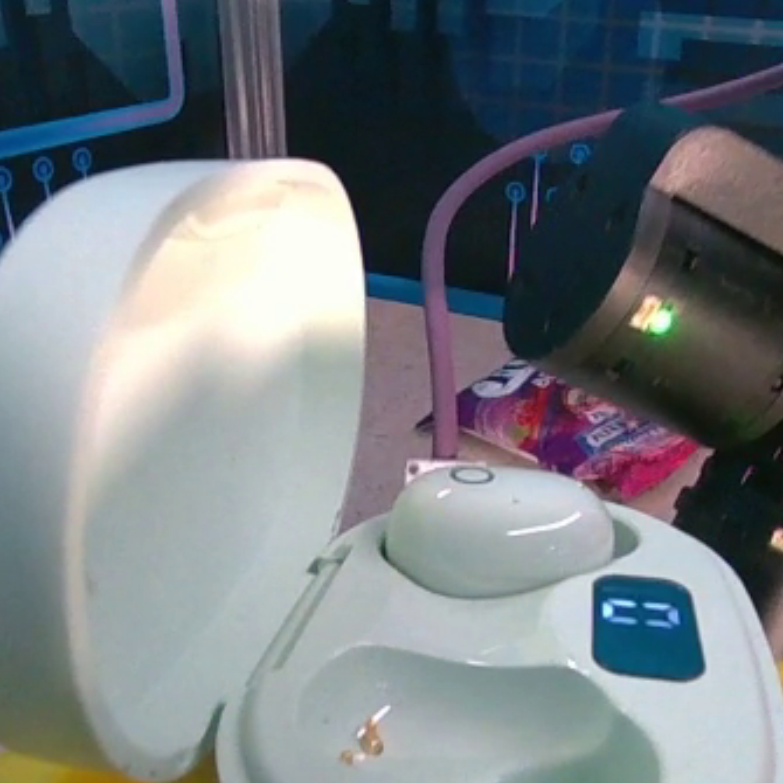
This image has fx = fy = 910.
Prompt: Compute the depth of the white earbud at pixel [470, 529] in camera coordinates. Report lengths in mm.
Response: 78 mm

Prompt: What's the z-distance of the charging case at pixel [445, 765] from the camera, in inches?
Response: 2.4 in

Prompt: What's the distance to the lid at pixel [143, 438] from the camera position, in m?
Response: 0.065 m

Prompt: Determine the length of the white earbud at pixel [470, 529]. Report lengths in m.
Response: 0.020 m

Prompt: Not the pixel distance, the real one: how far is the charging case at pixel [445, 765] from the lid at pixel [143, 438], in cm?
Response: 3.1 cm

